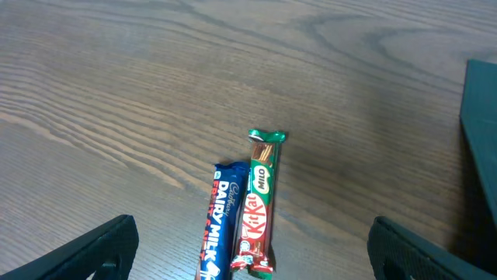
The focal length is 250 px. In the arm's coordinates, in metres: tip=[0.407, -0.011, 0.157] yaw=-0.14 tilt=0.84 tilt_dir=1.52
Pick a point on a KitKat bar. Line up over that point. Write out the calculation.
KitKat bar: at (251, 259)
Where the gripper would land: (263, 236)
Offset right in the picture ≈ -0.011 m
Offset up in the picture ≈ -0.019 m
Picture right, in the arm's axes = (cos(yaw), sin(yaw)) = (cos(-0.14), sin(-0.14)) = (0.990, -0.140)
Picture up, in the arm's axes = (-sin(yaw), cos(yaw)) = (0.140, 0.990)
Move = offset right × picture right + offset up × picture up = -0.011 × (0.990, -0.140) + (-0.019) × (0.140, 0.990) = (-0.014, -0.017) m
New position = tip + move = (0.407, -0.011) + (-0.014, -0.017) = (0.393, -0.028) m
Distance to move = √((-0.014)² + (-0.017)²) = 0.022 m
Lined up before the move (within 0.02 m)? 0.022 ≥ 0.02, so no
